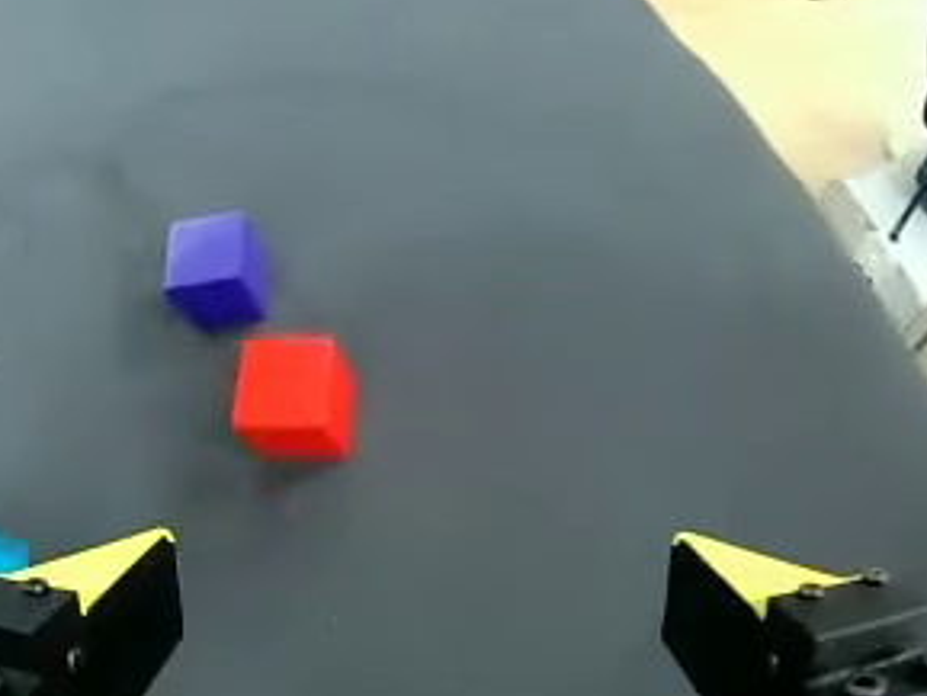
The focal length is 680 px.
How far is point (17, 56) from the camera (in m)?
0.405
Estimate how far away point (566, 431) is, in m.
0.215
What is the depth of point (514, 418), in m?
0.220
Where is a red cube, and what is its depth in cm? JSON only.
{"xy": [299, 392], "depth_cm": 20.2}
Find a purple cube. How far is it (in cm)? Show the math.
Position in the image: (213, 251)
Endpoints: (216, 216), (216, 328)
Span in the image = 328 - 216 = 112 px
Real span ≈ 4.2 cm
Distance from the camera = focal length * real span / span in the image = 680 * 4.2 / 112 = 25.5 cm
